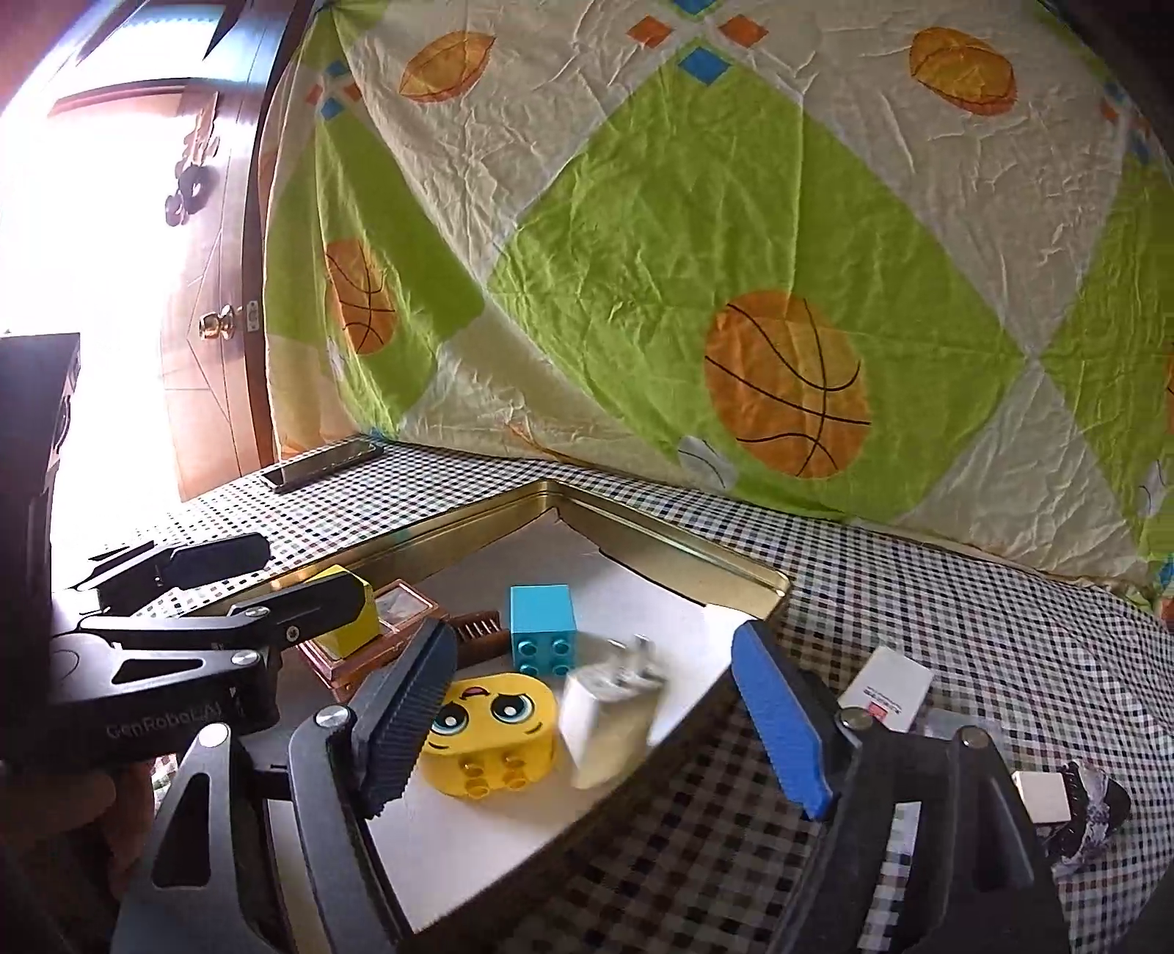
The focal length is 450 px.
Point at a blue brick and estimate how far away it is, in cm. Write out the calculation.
Position in the image: (544, 627)
Edge pixels: (511, 630), (576, 630)
Size in pixels = 576 - 511 = 65 px
Physical size ≈ 3.1 cm
Distance from the camera = focal length * physical size / size in pixels = 450 * 3.1 / 65 = 21.5 cm
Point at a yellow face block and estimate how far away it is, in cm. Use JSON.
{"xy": [491, 737], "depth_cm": 14.8}
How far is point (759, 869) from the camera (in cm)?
12.5
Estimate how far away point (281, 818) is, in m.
0.119
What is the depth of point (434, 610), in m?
0.210
